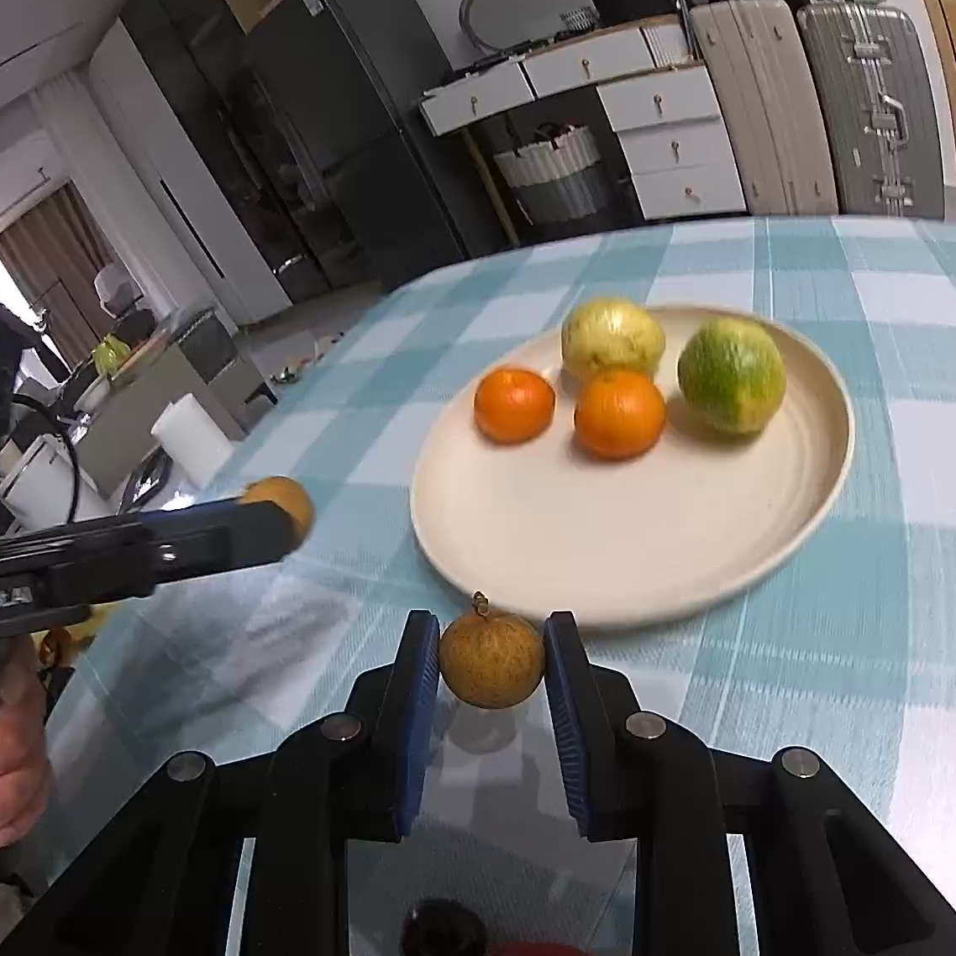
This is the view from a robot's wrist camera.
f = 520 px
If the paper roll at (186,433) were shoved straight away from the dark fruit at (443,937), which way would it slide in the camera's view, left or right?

Left

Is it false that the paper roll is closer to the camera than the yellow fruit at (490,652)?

Yes

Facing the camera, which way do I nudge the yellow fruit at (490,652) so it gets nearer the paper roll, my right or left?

Right

